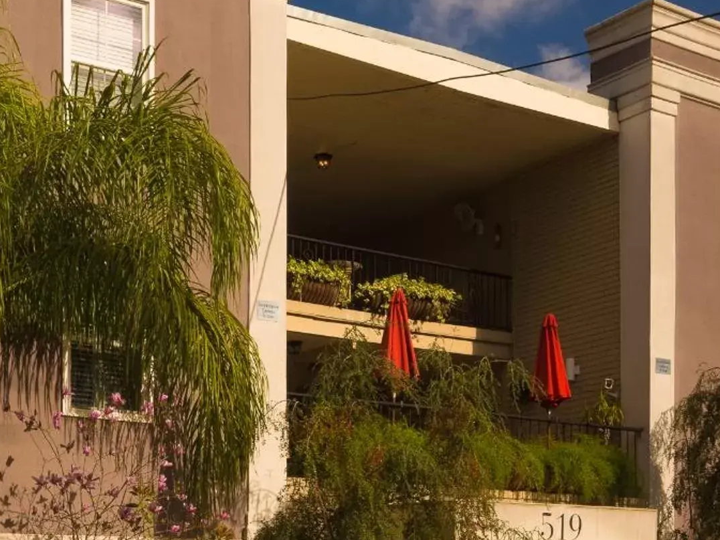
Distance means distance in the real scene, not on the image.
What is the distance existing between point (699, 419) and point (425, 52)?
228 inches

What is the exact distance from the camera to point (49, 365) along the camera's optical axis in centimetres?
1516

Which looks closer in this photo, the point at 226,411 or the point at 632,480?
the point at 226,411

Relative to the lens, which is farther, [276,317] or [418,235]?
[418,235]

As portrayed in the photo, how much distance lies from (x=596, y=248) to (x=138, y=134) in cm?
1045

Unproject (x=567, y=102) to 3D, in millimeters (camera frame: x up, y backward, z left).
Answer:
(2253, -21967, -2769)

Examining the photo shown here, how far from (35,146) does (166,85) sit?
11.3 feet

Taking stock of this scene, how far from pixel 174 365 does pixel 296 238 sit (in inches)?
240

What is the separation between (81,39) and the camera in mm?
16203

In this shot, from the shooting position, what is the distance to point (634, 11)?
22.4 metres

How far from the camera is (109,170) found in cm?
1351

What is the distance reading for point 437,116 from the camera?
2186 cm

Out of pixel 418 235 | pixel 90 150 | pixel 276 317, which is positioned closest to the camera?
pixel 90 150

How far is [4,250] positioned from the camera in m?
13.3

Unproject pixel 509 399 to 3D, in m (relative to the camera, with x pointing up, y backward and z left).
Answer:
(-1.78, -22.41, -2.04)

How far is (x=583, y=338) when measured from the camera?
22.7 metres

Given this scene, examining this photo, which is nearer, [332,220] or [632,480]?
[632,480]

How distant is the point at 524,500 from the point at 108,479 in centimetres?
567

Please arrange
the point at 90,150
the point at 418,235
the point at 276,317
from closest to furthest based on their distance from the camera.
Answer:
the point at 90,150 < the point at 276,317 < the point at 418,235

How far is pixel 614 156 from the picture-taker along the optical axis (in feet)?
74.4

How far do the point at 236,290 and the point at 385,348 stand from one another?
11.8 feet

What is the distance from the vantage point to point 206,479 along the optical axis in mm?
15023

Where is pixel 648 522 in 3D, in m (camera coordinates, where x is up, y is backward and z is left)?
(-3.13, -20.36, -3.55)
